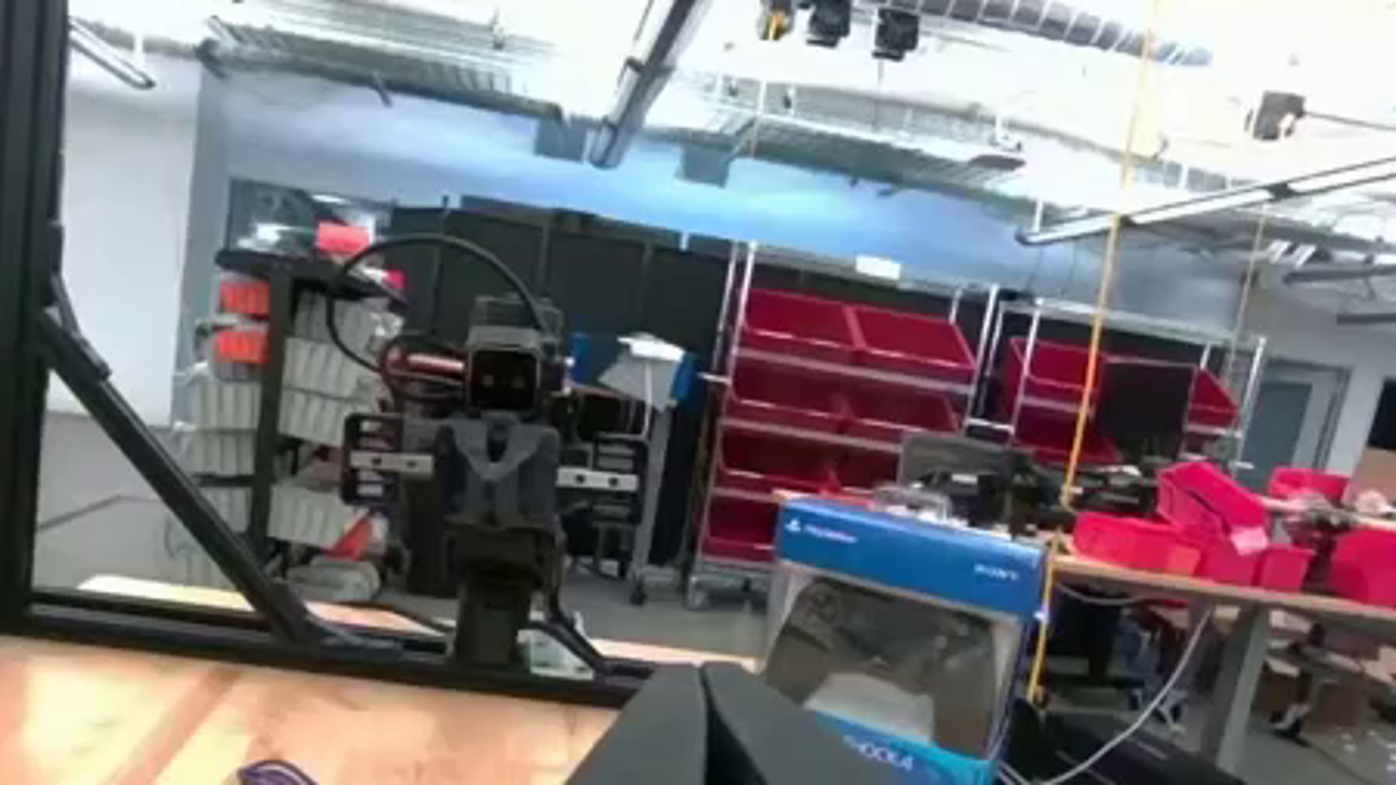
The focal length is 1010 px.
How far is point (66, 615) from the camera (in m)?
0.725
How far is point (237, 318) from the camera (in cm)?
255.7
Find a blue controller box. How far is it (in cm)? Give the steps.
Location: (907, 597)
Edges: (766, 626), (1013, 686)
Size in pixels = √((1013 - 766)² + (686 - 626)²) = 254 px
Actual size ≈ 16.3 cm
Distance = focal length × actual size / size in pixels = 1010 × 16.3 / 254 = 64.8 cm
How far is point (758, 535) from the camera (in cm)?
424.4
